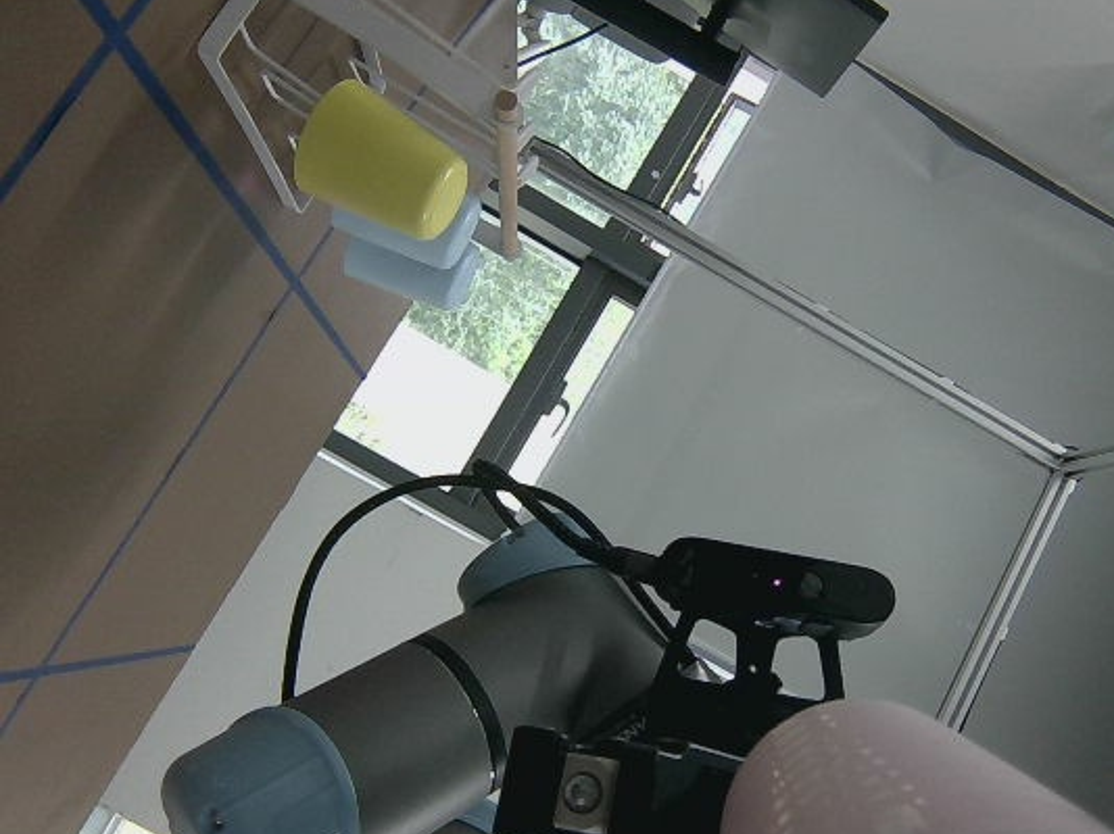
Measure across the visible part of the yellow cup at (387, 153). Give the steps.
Physical span ~ 6.3 cm
Edge pixels: (358, 213), (405, 118)
Span in the image = sqrt((405 - 358)**2 + (213 - 118)**2) = 106 px
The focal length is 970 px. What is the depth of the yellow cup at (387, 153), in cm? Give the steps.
Depth = focal length * physical span / span in the image = 970 * 6.3 / 106 = 57.7 cm
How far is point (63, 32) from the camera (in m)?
0.453
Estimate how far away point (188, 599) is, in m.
1.071
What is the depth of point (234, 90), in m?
0.591
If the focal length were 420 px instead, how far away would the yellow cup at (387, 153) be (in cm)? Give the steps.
Depth = focal length * physical span / span in the image = 420 * 6.3 / 106 = 25.0 cm
